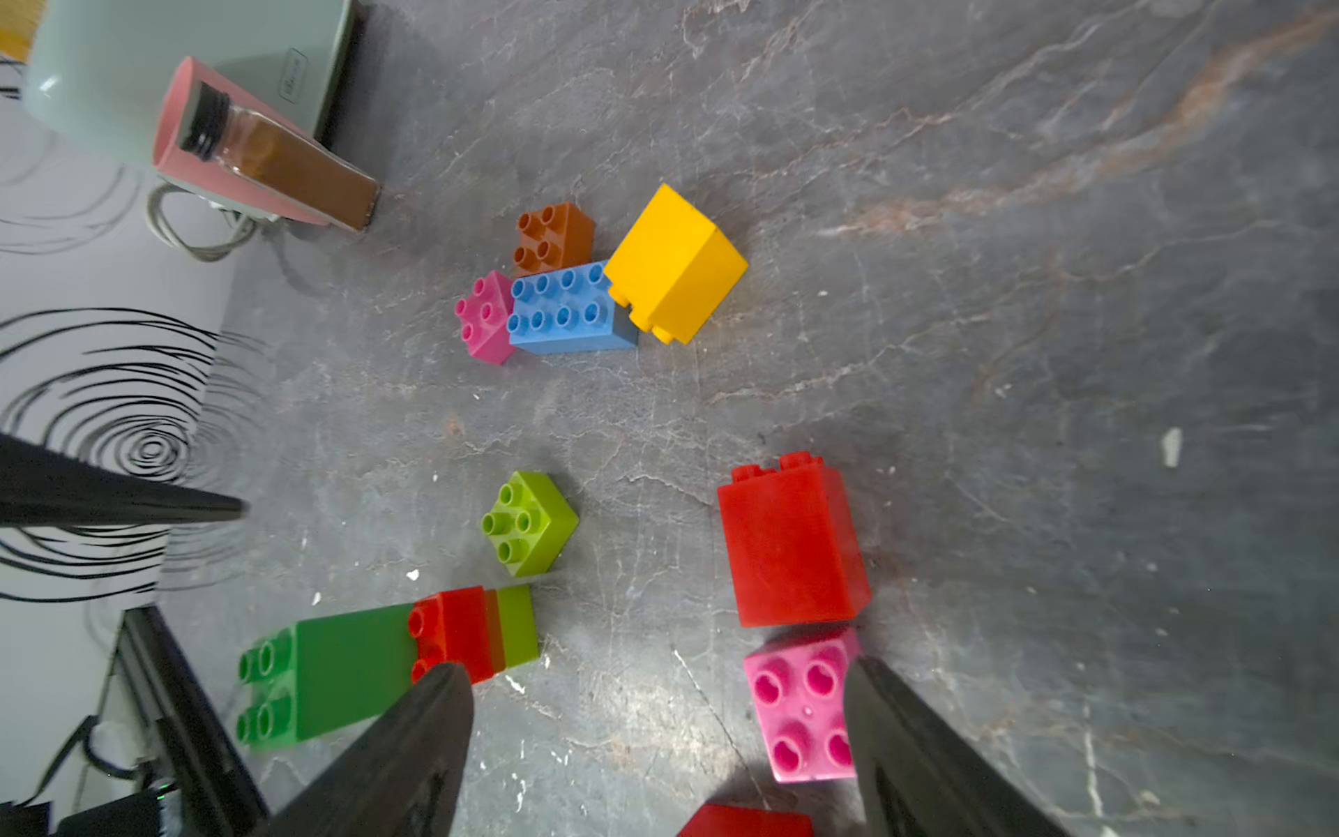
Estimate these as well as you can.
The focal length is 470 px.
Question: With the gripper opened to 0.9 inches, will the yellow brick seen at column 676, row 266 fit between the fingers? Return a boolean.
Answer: false

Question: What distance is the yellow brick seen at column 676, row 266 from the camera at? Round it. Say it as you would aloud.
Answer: seven inches

